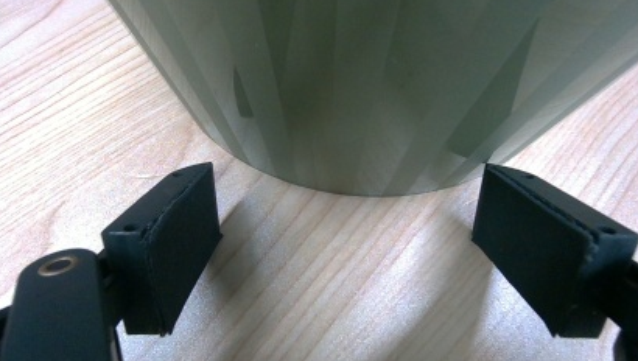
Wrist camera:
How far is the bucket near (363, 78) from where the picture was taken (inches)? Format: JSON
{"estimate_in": 2.4}

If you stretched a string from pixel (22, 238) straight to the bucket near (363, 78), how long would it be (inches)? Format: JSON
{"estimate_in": 4.4}

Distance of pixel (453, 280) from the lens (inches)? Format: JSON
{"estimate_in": 3.7}

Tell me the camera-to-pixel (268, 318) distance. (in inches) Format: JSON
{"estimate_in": 3.6}

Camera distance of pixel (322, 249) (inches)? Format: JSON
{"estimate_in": 3.9}

